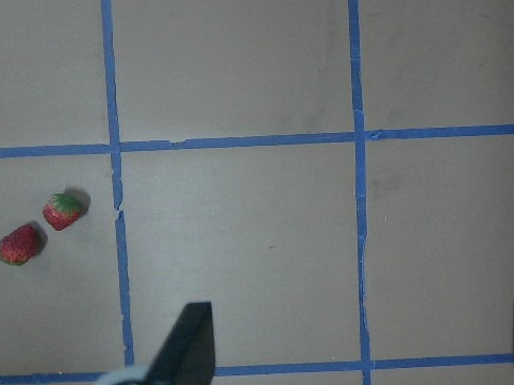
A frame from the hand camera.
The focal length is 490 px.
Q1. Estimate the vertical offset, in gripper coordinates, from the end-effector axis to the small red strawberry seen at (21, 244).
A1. down 8.1 cm

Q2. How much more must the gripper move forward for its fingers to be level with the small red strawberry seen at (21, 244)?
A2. 30.3 cm

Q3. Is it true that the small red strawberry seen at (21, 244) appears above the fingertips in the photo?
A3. yes

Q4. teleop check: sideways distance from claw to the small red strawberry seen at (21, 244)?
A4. left 30.5 cm

